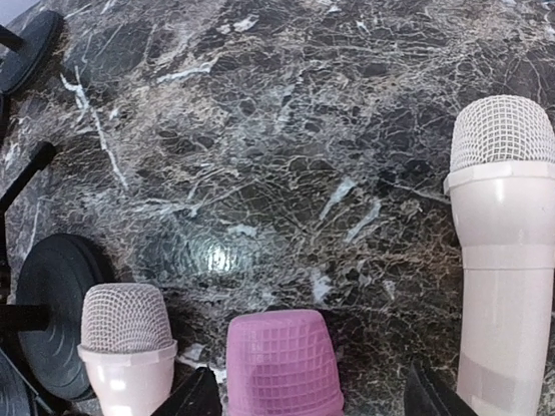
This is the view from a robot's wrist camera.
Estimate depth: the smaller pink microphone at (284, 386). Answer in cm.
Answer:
roughly 10.7 centimeters
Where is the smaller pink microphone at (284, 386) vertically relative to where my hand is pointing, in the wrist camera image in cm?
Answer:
down by 1.3 centimeters
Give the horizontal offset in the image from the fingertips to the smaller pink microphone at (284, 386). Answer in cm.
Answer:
left by 1.0 centimeters
